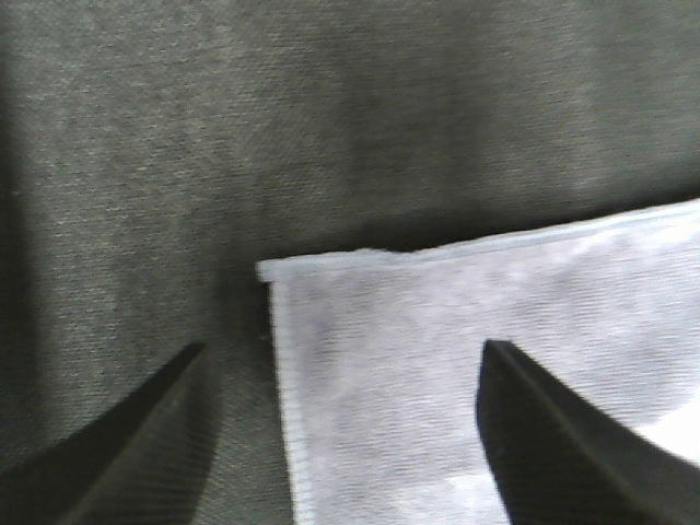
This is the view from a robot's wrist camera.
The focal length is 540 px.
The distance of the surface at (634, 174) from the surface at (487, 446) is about 11.2 centimetres.
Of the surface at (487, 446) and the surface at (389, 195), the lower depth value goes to the surface at (487, 446).
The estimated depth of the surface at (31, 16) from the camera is 16.9 centimetres.
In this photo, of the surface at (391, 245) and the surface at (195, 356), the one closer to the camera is the surface at (195, 356).
